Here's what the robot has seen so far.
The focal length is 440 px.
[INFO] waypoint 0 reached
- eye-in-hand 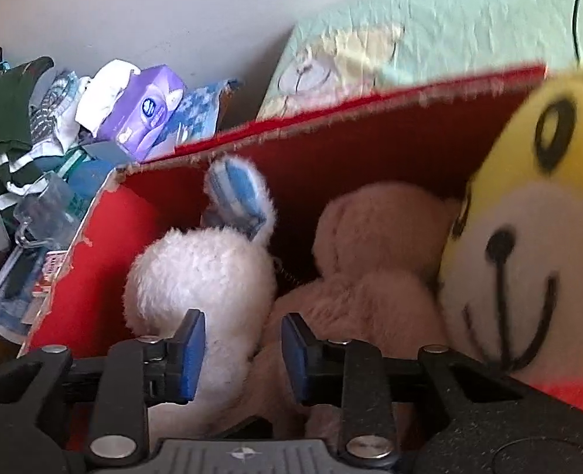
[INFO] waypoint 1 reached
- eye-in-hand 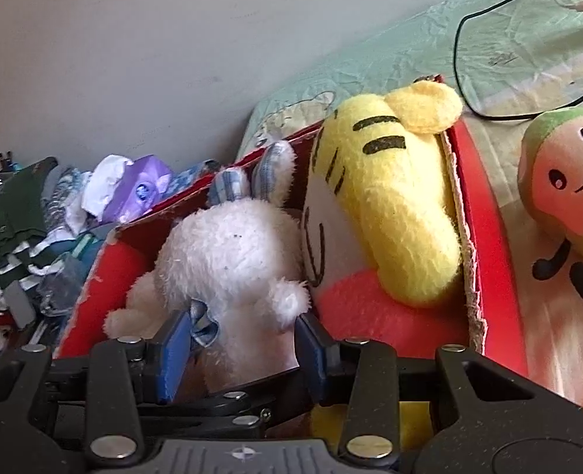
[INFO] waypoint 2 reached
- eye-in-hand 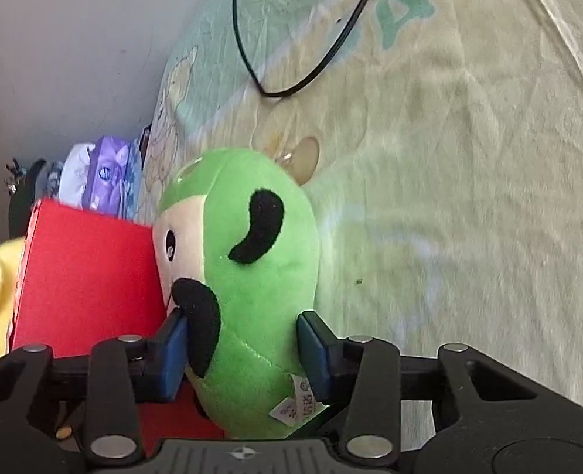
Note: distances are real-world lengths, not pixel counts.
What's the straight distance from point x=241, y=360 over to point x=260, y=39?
11.3 inches
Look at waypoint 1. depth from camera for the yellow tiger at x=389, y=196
5.3 inches
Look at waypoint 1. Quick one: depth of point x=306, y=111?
22.8 inches
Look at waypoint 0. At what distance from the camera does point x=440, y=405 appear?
2.8 inches
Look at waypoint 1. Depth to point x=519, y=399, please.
2.8 inches
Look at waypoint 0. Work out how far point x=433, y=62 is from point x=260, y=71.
13.1 inches
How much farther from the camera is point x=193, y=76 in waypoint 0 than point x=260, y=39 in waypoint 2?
13.0 inches
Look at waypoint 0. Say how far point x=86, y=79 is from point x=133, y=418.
24.5 inches
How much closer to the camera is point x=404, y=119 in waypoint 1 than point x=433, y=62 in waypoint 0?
8.8 inches
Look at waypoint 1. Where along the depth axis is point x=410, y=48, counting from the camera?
20.2 inches
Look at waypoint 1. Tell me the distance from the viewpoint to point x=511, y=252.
9.6 inches
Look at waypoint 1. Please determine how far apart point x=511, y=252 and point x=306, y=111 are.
15.6 inches
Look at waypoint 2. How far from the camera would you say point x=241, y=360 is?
5.6 inches
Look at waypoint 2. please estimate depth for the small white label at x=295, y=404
5.6 inches
